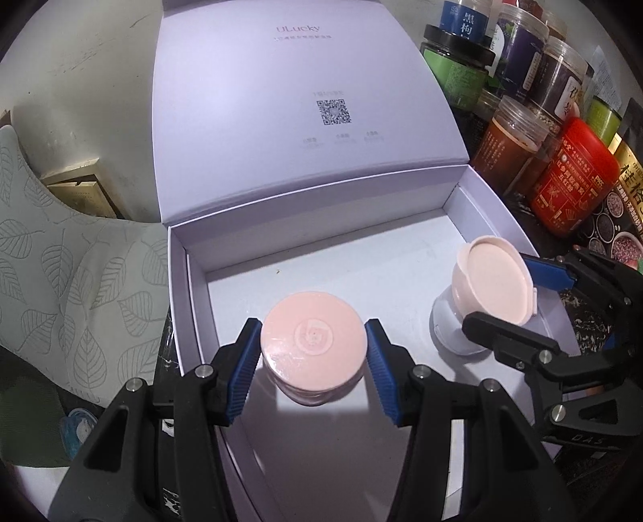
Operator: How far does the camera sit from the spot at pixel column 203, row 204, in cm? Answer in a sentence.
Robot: The distance between the lens and the spot at pixel column 203, row 204 is 12.2 cm.
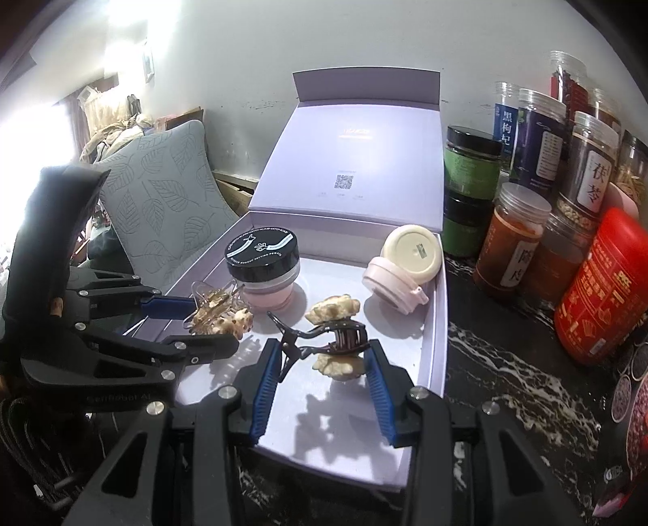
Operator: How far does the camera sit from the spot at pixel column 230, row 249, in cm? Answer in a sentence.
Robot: The distance between the lens and the spot at pixel column 230, row 249 is 21.7 cm.
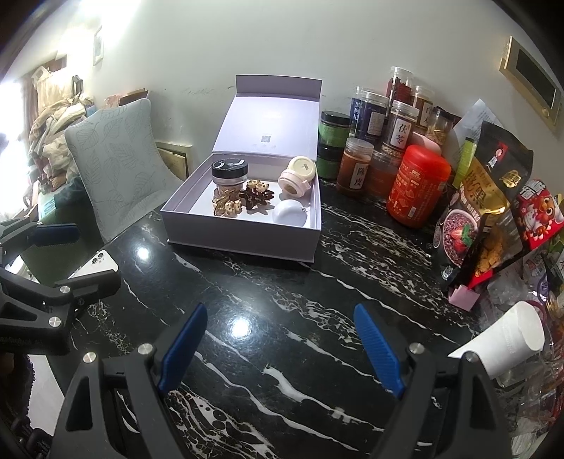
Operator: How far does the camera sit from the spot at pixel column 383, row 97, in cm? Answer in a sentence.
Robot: The distance between the lens and the spot at pixel column 383, row 97 is 34.1 cm.
